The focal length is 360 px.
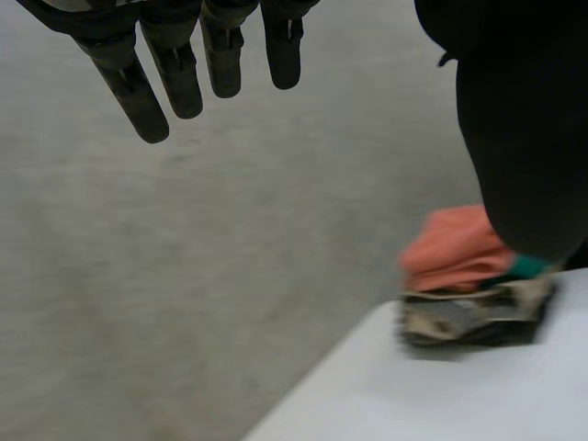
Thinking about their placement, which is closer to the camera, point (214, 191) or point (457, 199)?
point (214, 191)

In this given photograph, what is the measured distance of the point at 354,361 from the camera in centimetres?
75.8

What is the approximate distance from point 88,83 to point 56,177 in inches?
8.50

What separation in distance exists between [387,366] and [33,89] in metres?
0.83

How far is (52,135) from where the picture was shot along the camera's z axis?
2.151 ft

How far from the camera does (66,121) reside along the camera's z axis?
0.68 metres

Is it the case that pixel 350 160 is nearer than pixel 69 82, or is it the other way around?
pixel 69 82

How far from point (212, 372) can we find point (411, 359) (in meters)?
0.38

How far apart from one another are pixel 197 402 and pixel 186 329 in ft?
0.45

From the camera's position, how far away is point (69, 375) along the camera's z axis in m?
0.57

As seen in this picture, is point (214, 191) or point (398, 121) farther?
point (398, 121)

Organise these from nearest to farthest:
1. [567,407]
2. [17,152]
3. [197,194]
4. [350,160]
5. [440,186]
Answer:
[567,407] → [17,152] → [197,194] → [350,160] → [440,186]

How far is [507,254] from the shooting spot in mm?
528

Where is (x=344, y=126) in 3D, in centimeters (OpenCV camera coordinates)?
(15.8, -30.8, 114.1)

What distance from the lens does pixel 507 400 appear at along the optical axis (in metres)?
0.44

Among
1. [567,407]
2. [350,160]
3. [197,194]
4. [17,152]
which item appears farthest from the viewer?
[350,160]

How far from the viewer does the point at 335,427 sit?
22.56 inches

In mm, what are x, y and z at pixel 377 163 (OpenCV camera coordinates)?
(270, -199, 1184)

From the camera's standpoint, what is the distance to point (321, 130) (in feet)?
3.52

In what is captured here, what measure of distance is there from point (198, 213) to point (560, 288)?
0.69 m

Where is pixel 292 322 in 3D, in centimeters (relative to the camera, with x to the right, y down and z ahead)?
(-0.5, 23.0, 83.4)

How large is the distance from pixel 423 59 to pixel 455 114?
28.2 centimetres

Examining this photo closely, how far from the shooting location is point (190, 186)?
0.78m
